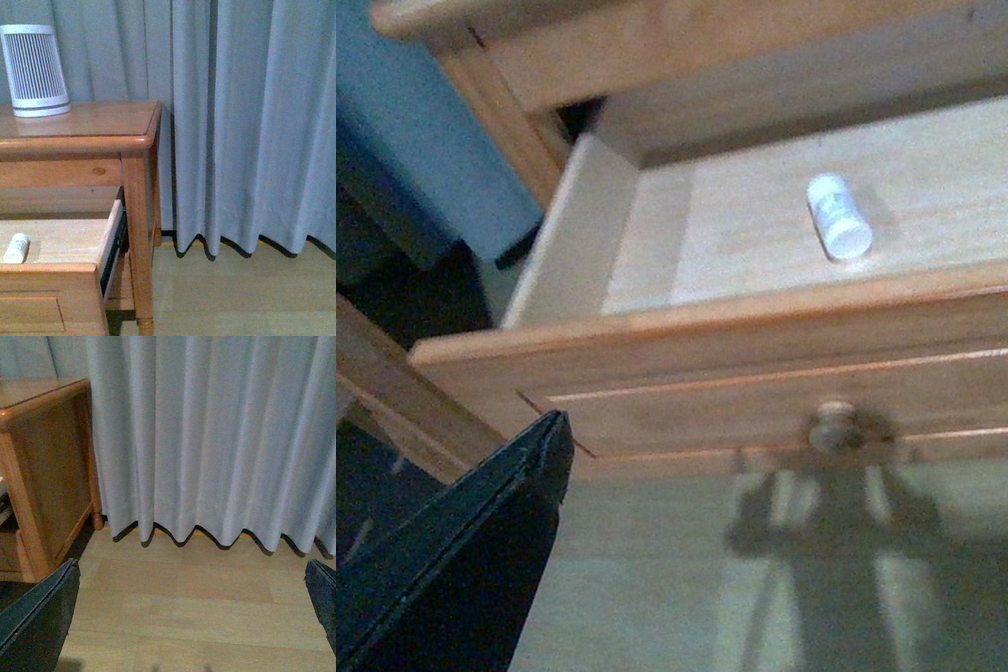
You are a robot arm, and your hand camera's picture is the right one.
1. Before grasping the bottle at pixel (840, 217), should you move the gripper right?
yes
